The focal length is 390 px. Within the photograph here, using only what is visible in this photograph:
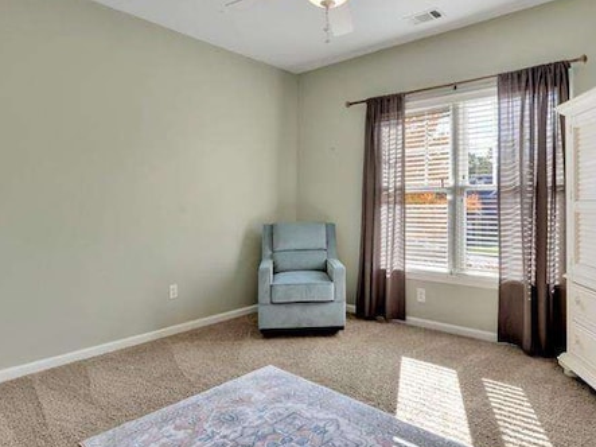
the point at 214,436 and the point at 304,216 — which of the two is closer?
the point at 214,436

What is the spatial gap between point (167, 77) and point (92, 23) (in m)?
0.64

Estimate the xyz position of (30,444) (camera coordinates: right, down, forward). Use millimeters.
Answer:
(-1262, 1053, 2045)

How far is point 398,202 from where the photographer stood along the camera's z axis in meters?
3.66

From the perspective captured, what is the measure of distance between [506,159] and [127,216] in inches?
122

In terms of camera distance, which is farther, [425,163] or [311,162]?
[311,162]

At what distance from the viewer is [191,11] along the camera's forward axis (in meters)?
3.16

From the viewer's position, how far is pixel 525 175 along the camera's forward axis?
283 cm

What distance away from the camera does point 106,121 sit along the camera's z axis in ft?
10.5

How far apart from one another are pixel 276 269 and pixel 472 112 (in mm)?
2374

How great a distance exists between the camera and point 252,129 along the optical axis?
4207 millimetres

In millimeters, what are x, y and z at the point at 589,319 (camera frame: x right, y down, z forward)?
(1789, 589, 2219)

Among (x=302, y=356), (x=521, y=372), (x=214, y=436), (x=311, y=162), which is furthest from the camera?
(x=311, y=162)

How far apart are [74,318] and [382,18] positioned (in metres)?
3.35

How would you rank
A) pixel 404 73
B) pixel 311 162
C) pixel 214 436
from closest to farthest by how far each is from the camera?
pixel 214 436 → pixel 404 73 → pixel 311 162

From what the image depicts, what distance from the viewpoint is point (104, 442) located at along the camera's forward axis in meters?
2.01

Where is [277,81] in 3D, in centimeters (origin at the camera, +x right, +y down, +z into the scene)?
(-21, -162, 443)

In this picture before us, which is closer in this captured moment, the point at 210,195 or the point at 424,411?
the point at 424,411

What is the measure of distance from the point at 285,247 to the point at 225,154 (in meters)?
1.11

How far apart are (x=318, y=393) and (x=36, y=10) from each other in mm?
3174

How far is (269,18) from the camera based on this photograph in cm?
320

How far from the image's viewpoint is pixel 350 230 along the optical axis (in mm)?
4134

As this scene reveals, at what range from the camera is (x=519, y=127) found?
2853mm
